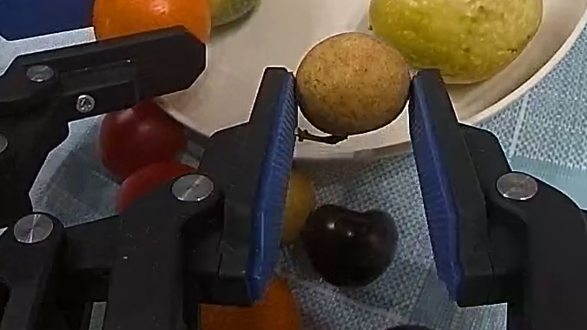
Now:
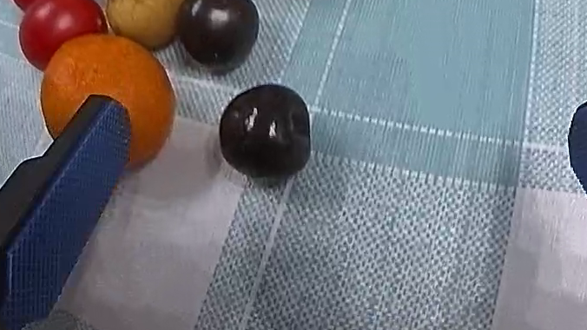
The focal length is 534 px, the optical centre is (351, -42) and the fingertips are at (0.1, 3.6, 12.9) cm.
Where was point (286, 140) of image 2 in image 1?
out of view
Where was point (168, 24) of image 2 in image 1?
[293, 232]
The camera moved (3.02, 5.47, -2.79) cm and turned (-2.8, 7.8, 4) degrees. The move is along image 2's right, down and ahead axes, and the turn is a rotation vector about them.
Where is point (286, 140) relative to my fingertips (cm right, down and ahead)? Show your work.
Same point in image 1: out of view, so can't triangulate
Estimated depth ≈ 13.7 cm
Right of the camera ≈ -1.7 cm
Down from the camera ≈ 4.9 cm
Offset = (right, down, depth) − fingertips = (-1.7, 4.9, 13.7) − (0.1, 3.6, 12.9) = (-1.8, 1.3, 0.8) cm
Between the fingers? maybe
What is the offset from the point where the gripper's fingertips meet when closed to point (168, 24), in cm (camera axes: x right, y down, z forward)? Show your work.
Same point in image 1: (293, 232)
Lens distortion: too large to triangulate
Estimated depth ≈ 17.1 cm
Right of the camera ≈ -6.1 cm
Down from the camera ≈ 2.2 cm
Offset = (right, down, depth) − fingertips = (-6.1, 2.2, 17.1) − (0.1, 3.6, 12.9) = (-6.2, -1.4, 4.2) cm
Between the fingers? no
